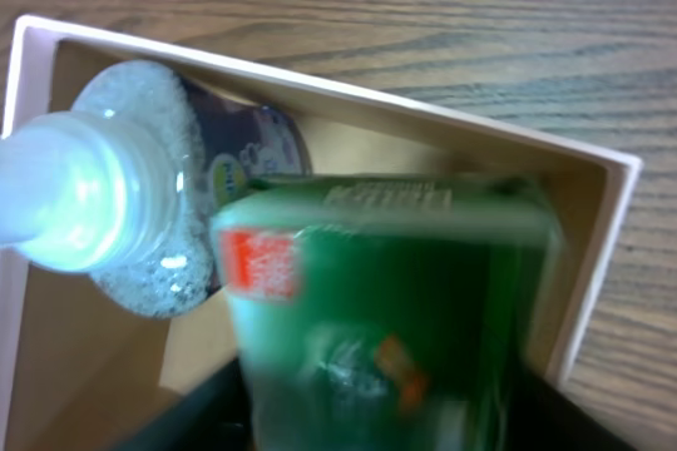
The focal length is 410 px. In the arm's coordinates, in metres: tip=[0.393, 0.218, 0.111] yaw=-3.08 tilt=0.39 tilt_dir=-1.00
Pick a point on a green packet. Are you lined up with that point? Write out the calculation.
Green packet: at (386, 313)
Where the gripper would land: (369, 373)
Gap right in the image ≈ 0.009 m
Gap up in the image ≈ 0.025 m
Image right, in the arm's axes = (cos(yaw), sin(yaw)) = (cos(-3.08), sin(-3.08)) = (-0.998, -0.062)
Image up, in the arm's axes = (-sin(yaw), cos(yaw)) = (0.062, -0.998)
Move = gap right × image right + gap up × image up = 0.009 × (-0.998, -0.062) + 0.025 × (0.062, -0.998) = (-0.007, -0.026) m
New position = tip + move = (0.393, 0.218) + (-0.007, -0.026) = (0.386, 0.192) m
Distance to move = √((-0.007)² + (-0.026)²) = 0.027 m
Lined up (within 0.02 m)? 0.027 ≥ 0.02, so no
